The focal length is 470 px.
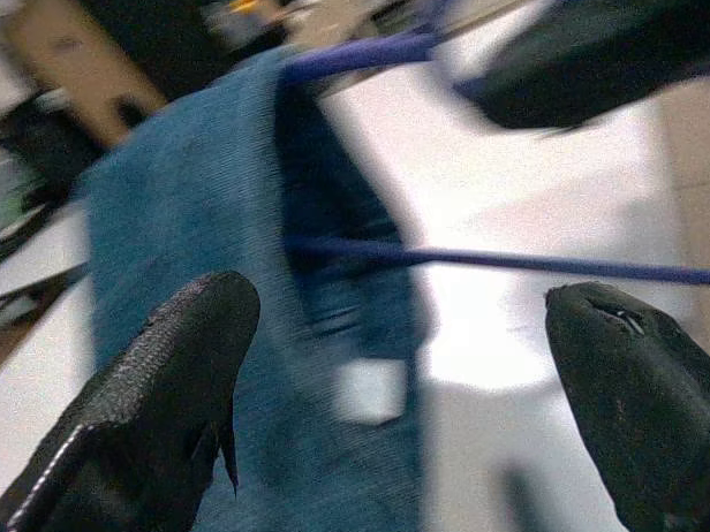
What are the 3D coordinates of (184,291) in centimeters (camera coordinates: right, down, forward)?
(-3.1, 0.5, 8.5)

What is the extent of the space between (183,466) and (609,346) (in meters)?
0.07

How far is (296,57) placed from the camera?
5.37 inches

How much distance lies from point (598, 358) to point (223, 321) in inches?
2.59

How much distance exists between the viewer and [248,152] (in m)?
0.14

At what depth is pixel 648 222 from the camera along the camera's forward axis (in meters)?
0.21

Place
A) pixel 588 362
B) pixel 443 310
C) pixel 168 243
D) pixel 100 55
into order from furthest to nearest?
pixel 100 55 > pixel 443 310 > pixel 168 243 > pixel 588 362

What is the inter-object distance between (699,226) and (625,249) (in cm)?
3.0

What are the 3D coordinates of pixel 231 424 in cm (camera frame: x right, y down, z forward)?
(-2.4, 3.1, 9.1)

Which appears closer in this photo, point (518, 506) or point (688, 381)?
point (688, 381)

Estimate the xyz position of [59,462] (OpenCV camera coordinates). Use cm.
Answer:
(-3.4, 2.3, 5.4)

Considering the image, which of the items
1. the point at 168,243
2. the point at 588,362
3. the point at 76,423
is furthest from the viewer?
the point at 168,243

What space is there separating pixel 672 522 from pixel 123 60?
3.277 feet

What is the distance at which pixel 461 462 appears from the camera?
17.7 cm

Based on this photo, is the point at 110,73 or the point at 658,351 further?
the point at 110,73

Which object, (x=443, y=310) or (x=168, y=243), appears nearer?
(x=168, y=243)

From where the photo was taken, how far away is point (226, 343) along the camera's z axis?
85 mm

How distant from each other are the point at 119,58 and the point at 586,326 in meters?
0.98

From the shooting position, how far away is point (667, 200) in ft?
0.71

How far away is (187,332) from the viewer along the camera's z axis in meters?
0.07

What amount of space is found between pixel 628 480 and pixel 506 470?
10.6 centimetres

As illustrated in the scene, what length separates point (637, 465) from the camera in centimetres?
6.9

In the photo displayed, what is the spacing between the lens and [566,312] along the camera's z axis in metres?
0.09
